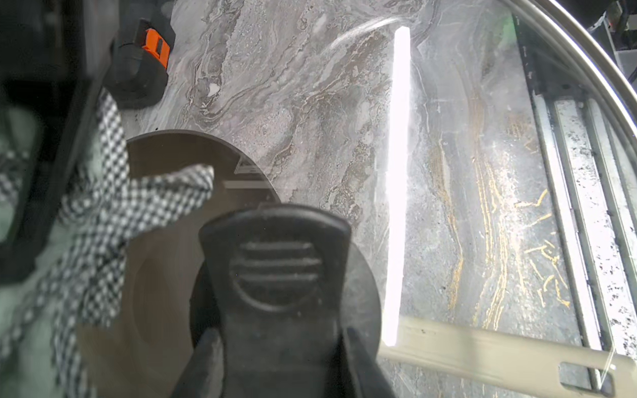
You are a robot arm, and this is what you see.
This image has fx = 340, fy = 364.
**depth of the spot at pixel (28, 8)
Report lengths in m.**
Roughly 0.060 metres.

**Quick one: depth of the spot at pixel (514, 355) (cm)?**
Roughly 23.5 centimetres.

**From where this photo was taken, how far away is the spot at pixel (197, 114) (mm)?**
Roughly 457 millimetres.

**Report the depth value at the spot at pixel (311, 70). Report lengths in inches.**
Roughly 17.3 inches.

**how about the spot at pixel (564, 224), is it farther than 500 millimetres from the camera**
No.

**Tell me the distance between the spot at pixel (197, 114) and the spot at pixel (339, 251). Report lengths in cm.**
Roughly 42.5 centimetres.

